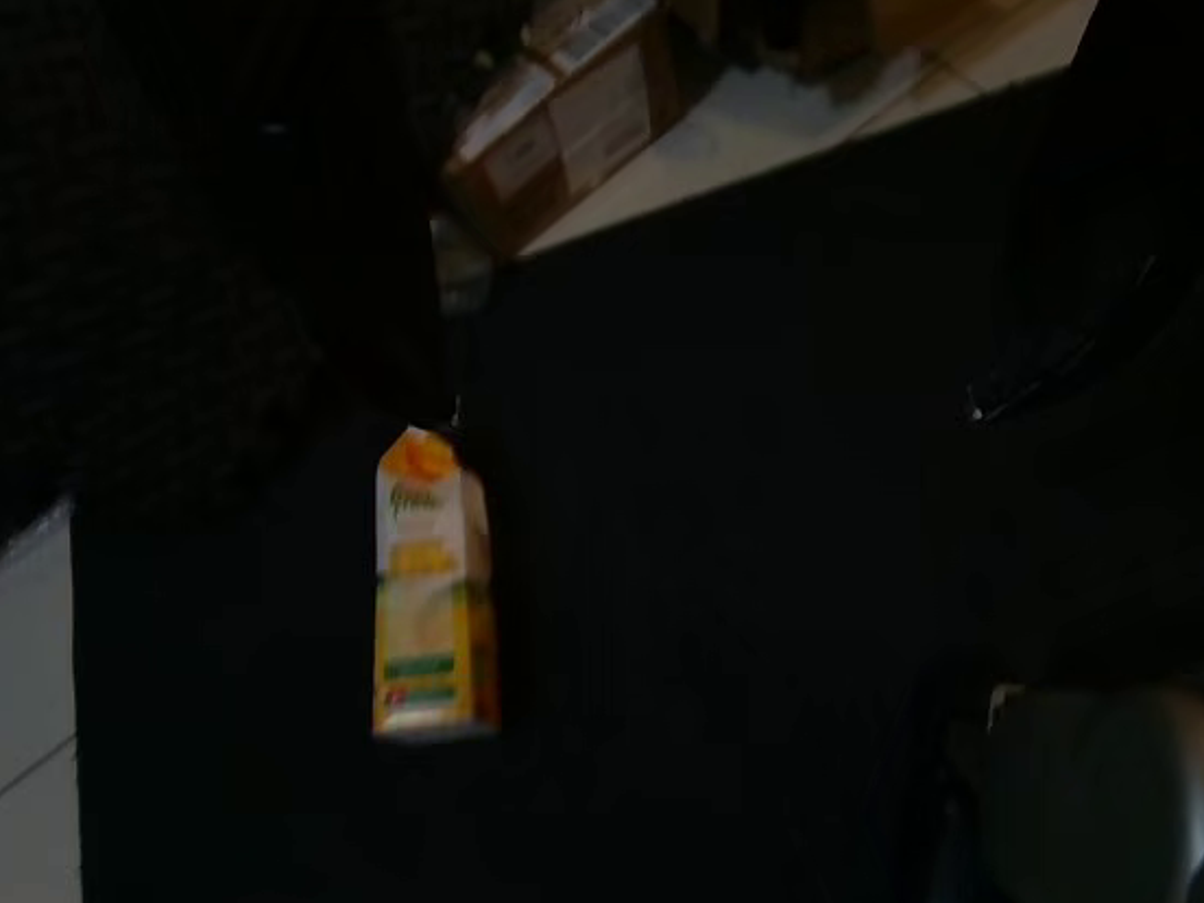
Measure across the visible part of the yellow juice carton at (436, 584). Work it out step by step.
True span ≈ 7.1 cm
Edge pixels: (378, 584), (487, 584)
Span in pixels = 487 − 378 = 109 px
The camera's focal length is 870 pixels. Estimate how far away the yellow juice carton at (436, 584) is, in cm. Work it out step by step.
Distance = focal length × true span / span in pixels = 870 × 7.1 / 109 = 56.7 cm
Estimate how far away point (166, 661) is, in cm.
66.7
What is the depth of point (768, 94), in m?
0.774
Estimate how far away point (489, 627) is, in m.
0.590
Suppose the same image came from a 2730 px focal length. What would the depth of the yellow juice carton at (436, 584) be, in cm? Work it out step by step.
Distance = focal length × true span / span in pixels = 2730 × 7.1 / 109 = 177.8 cm
